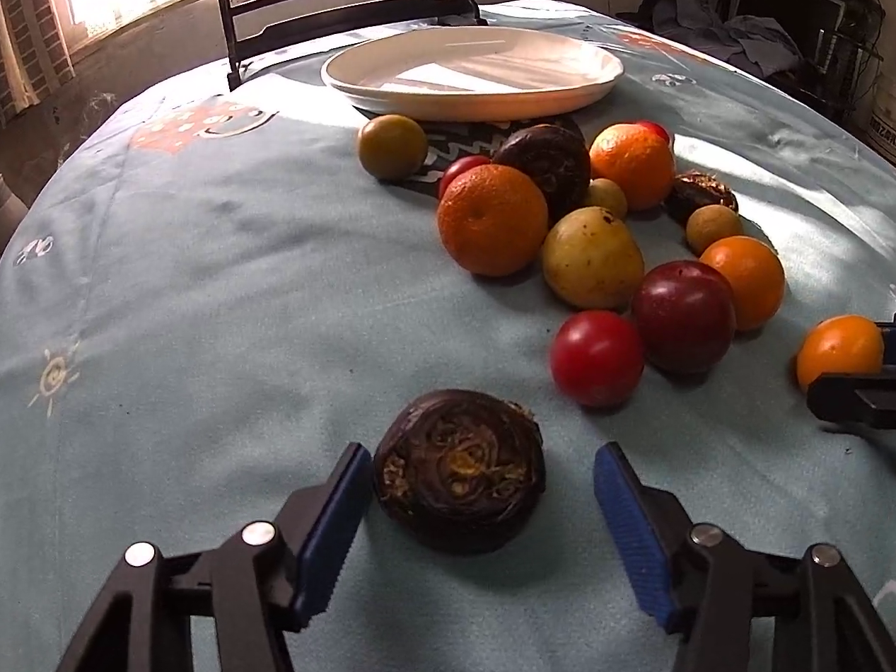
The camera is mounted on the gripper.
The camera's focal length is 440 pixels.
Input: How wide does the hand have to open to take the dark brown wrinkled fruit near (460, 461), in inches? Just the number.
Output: 1.7
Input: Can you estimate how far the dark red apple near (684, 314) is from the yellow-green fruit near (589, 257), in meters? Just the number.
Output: 0.039
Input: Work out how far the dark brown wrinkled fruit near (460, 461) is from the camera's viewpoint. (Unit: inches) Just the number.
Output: 4.1
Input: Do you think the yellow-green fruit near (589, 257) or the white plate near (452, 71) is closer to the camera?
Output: yellow-green fruit
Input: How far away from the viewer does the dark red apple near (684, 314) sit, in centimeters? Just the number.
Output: 12.5
